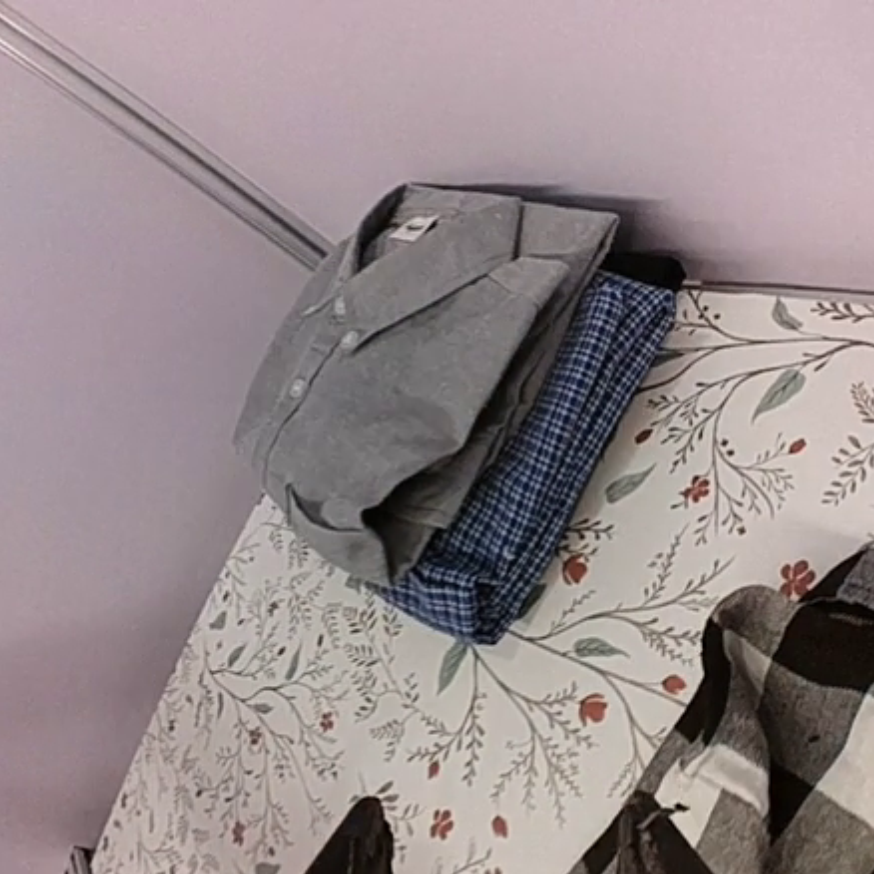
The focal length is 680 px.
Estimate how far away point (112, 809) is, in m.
0.579
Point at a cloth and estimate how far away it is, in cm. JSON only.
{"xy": [408, 360], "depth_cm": 35.2}
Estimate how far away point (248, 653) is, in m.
0.519
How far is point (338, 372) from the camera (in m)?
0.371
